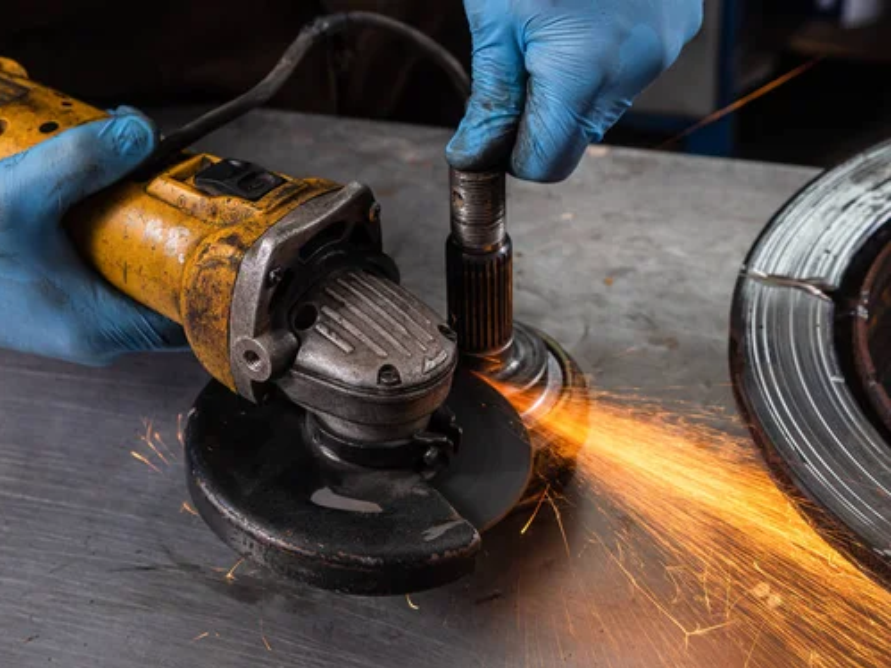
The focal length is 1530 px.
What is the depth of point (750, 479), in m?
0.638
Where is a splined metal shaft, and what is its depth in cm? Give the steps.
Location: (479, 267)
Endpoints: (475, 172), (484, 363)
Size in pixels = sqrt((484 - 475)^2 + (363 - 172)^2) = 191 px
Physical size: about 8.1 cm
Distance from the camera = focal length * physical size / size in pixels = 1530 * 8.1 / 191 = 64.9 cm
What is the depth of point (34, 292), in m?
0.681
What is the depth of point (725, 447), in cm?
65.7
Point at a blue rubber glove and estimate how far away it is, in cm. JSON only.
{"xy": [0, 252], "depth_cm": 66.6}
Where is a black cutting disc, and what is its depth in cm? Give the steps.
Location: (347, 499)
Endpoints: (190, 484), (518, 499)
Size in pixels = sqrt((518 - 190)^2 + (499 - 484)^2) = 328 px
Physical size: about 13.0 cm
Distance from the camera = focal length * physical size / size in pixels = 1530 * 13.0 / 328 = 60.6 cm
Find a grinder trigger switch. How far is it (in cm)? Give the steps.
Location: (236, 179)
Endpoints: (195, 177), (283, 183)
Size in pixels = sqrt((283 - 195)^2 + (183 - 177)^2) = 88 px
Physical size: about 3.5 cm
Distance from the camera = focal length * physical size / size in pixels = 1530 * 3.5 / 88 = 60.9 cm
